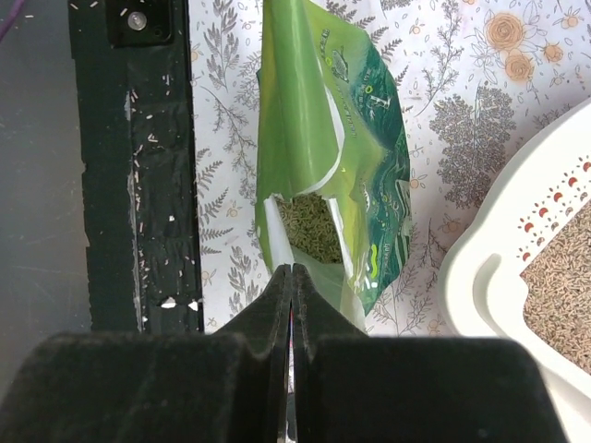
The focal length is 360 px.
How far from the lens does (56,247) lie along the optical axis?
0.39 m

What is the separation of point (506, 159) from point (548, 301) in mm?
152

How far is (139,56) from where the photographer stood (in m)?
0.39

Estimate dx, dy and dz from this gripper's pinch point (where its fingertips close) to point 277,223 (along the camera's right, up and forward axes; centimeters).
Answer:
(-0.7, 2.0, 1.0)

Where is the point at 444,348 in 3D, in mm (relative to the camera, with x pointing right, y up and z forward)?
(14, -12, 34)

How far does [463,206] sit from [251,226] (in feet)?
0.74

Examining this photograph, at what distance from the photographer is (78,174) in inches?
15.38

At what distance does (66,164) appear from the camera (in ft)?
1.28

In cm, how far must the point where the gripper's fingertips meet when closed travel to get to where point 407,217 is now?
17.8

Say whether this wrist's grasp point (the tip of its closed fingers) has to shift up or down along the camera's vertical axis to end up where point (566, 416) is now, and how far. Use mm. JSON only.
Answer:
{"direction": "down", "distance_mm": 120}

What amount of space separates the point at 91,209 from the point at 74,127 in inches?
3.57

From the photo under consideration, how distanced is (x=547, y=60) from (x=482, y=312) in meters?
0.29

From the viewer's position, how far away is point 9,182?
1.290ft

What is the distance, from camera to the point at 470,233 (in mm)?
277

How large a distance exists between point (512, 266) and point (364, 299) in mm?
124

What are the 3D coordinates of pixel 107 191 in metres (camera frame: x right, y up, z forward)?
(-0.204, 0.037, 0.390)

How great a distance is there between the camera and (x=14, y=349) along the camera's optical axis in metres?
0.39

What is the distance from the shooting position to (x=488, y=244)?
27.1 centimetres

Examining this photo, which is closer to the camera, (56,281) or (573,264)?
(573,264)

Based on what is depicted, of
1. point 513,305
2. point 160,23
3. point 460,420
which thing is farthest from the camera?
point 160,23

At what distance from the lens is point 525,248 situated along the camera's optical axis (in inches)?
10.77

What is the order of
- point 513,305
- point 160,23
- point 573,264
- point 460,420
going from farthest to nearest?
point 160,23
point 573,264
point 513,305
point 460,420

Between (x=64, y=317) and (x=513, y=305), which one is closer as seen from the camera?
(x=513, y=305)

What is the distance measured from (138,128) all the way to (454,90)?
0.34 meters

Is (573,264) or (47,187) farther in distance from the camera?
(47,187)

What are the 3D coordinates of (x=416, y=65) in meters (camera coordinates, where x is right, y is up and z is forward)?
(0.127, 0.169, 0.382)

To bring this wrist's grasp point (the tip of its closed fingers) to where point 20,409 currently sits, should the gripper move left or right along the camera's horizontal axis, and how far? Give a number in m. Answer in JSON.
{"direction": "left", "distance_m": 0.022}
